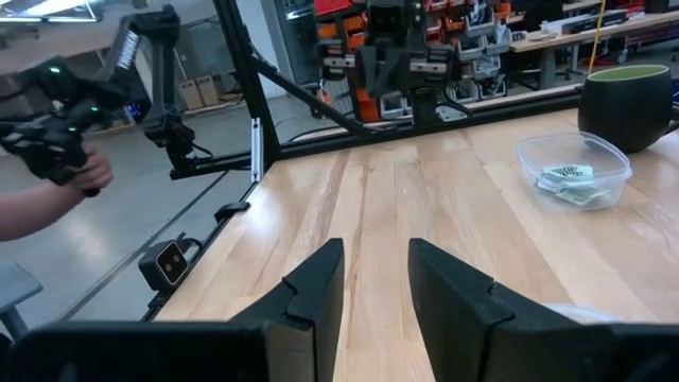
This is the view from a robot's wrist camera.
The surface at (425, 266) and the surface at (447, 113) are 27.8 inches apart.
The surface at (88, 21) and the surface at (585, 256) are 216.2 inches apart.
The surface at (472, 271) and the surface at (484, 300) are 0.6 inches apart.
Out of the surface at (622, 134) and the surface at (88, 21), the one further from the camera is the surface at (88, 21).
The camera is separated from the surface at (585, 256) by 12.6 inches.
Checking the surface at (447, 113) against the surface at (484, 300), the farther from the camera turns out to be the surface at (447, 113).
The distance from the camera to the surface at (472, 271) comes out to 3.2 inches.
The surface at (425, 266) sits 3.4 inches from the camera.
